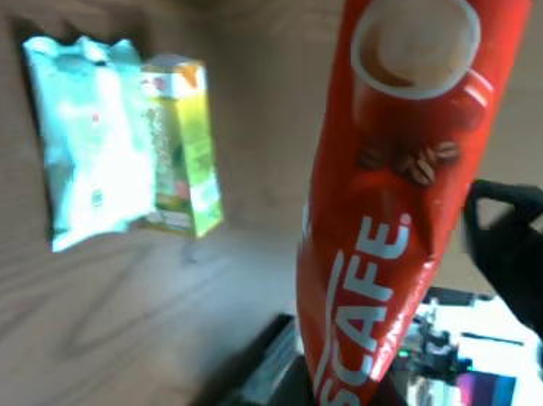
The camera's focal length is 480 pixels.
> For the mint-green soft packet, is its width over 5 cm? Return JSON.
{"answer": true}
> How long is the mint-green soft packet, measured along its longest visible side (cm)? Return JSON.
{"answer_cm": 12.9}
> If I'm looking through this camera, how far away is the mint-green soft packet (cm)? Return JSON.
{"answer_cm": 29.4}
